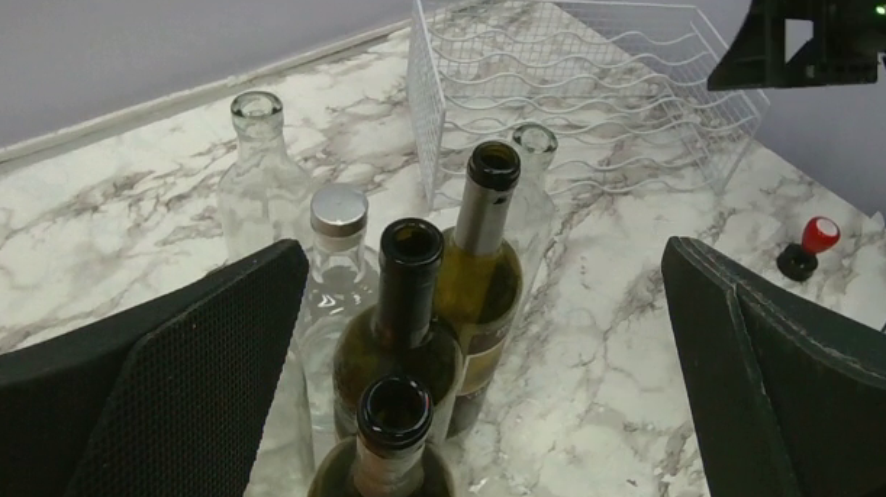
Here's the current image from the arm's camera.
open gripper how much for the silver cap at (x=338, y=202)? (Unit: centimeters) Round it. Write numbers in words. three centimetres
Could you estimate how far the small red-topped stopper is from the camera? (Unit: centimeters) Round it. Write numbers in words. sixty-seven centimetres
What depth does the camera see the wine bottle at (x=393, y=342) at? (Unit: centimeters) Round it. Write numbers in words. thirty-two centimetres
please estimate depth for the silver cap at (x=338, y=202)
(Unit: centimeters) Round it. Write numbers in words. thirty-seven centimetres
